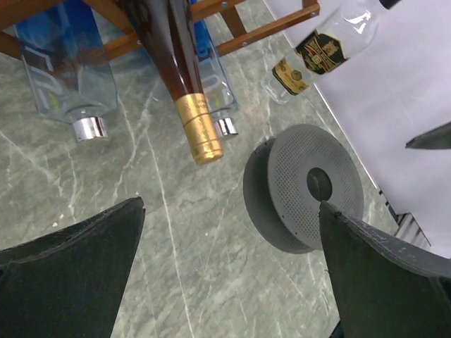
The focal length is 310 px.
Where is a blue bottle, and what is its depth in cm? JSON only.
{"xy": [64, 58], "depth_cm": 31.0}
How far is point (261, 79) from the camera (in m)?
0.556
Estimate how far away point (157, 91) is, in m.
0.436
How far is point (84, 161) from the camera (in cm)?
35.8
